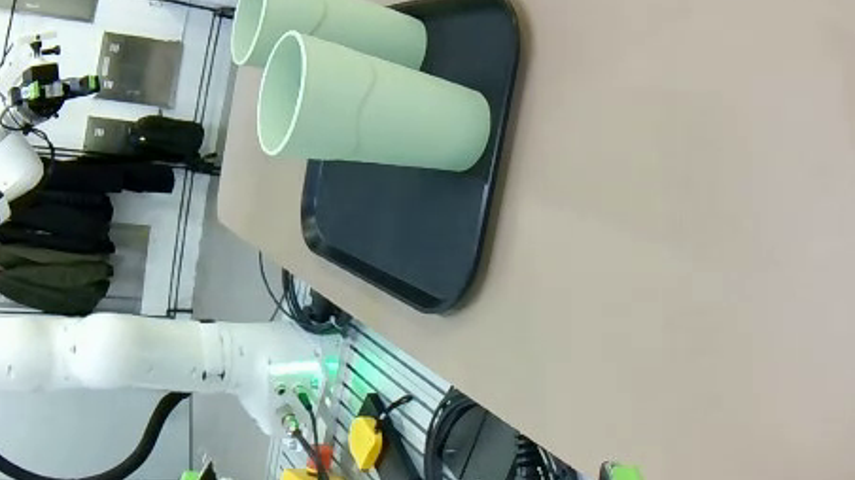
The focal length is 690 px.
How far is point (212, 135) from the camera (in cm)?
427.7
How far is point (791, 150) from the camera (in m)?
0.30
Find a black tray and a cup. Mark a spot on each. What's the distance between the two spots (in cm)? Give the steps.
Black tray: at (403, 229), depth ≈ 61.0 cm
Cup: at (333, 101), depth ≈ 43.0 cm
Offset across the image ≈ 8.3 cm
Depth offset = 61.0 − 43.0 = 18.0 cm
Total distance = √(offset across the image² + depth offset²) = √(8.3² + 18.0²) = 19.8 cm
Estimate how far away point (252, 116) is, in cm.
101.3
